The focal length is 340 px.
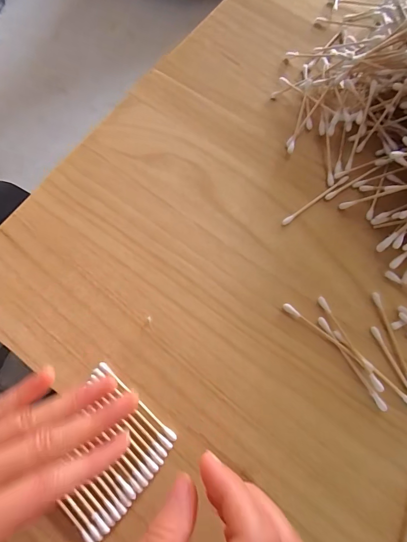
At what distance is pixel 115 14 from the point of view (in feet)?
3.29

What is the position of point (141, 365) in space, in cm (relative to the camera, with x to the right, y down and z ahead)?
(-4.3, 6.5, 23.5)

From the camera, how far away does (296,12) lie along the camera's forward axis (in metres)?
0.33

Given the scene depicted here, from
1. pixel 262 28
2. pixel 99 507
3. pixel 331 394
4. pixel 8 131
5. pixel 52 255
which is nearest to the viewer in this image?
pixel 99 507

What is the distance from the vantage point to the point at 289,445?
0.22 meters

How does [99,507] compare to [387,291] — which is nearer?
[99,507]

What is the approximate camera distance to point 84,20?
101.8cm

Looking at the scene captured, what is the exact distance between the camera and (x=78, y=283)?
0.25 meters

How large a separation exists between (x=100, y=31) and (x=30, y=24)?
223mm

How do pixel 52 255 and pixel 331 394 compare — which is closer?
pixel 331 394

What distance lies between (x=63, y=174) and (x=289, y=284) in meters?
0.20

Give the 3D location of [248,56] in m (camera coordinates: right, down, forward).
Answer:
(0.042, -0.200, 0.314)

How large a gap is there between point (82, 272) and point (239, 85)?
0.703 ft

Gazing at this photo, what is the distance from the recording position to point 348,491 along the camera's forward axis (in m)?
0.21

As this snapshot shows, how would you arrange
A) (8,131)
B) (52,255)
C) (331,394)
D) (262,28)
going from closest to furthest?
(331,394) → (52,255) → (262,28) → (8,131)

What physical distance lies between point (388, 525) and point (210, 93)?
13.62 inches

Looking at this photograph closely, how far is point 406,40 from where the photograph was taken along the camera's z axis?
0.25m

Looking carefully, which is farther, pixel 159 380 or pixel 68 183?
pixel 68 183

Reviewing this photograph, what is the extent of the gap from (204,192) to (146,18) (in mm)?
984

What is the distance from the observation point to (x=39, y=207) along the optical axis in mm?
270

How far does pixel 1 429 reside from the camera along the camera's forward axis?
0.18 m

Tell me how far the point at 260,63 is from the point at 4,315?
1.001 ft

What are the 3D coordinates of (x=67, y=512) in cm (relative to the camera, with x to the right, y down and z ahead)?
(-8.4, 14.9, 20.8)
